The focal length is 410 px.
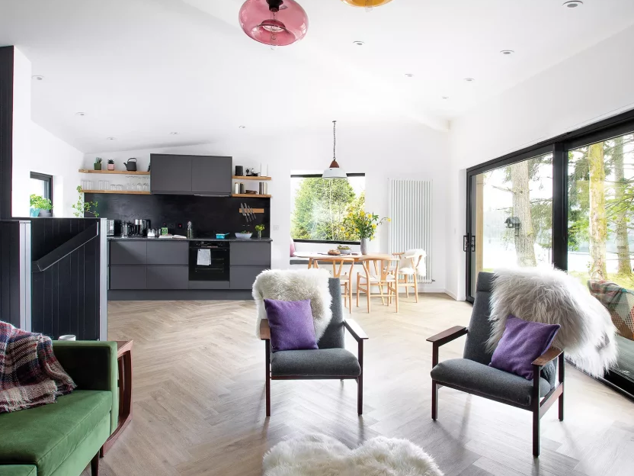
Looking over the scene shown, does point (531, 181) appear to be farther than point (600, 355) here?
Yes

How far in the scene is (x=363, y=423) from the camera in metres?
2.78

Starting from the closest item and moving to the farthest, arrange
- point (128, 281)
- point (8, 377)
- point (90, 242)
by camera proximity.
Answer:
1. point (8, 377)
2. point (90, 242)
3. point (128, 281)

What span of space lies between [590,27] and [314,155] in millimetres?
4625

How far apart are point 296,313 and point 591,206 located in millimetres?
2756

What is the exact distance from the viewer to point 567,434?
2728 mm

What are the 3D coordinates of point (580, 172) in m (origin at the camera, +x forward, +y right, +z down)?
(3.94, 2.42, -0.61)

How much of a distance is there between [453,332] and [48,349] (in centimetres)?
256

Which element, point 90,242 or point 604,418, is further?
point 90,242

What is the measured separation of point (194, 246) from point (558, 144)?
16.9ft

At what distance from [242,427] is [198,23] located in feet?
10.6

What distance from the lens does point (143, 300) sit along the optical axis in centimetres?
655

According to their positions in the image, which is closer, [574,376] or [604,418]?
[604,418]

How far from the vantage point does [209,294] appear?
22.1ft

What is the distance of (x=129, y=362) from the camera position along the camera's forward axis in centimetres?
263

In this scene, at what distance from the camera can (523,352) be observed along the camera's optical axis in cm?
272

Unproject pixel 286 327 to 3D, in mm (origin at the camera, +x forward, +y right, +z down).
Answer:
(3080, -228, 659)

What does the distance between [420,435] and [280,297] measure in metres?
1.35

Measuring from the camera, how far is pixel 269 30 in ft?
6.61

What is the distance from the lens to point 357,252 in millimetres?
6672

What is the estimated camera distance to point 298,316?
10.4 feet

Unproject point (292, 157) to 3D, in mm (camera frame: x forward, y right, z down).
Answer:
(7353, -454, -1443)

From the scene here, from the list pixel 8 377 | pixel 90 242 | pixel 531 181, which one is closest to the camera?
pixel 8 377
